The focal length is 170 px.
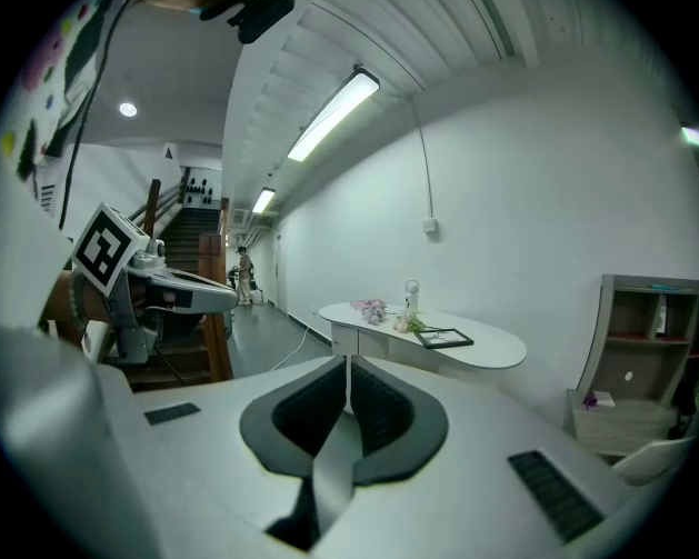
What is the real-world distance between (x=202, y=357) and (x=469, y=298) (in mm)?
2122

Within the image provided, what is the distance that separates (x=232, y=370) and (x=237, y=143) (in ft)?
8.295

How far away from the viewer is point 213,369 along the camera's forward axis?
1022mm

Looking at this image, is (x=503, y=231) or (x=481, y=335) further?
(x=503, y=231)

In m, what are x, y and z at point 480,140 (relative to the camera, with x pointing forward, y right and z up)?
(0.708, 0.830, 0.876)

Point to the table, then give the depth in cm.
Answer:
(499, 350), 46.2 cm

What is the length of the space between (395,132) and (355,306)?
1.589 metres

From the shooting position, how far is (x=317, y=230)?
95.03 inches

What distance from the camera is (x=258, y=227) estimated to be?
458.0cm

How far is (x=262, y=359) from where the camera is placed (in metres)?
1.847

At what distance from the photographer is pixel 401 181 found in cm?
122.7

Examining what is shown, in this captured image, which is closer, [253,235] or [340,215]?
[340,215]

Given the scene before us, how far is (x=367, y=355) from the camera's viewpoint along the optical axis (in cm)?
98.3

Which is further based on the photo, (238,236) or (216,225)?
(238,236)

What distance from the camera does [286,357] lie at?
1957 millimetres

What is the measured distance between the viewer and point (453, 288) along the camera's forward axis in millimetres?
966

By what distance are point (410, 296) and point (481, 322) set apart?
0.463 m

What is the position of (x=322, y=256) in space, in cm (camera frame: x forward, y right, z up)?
(228.9, -36.8, 32.2)
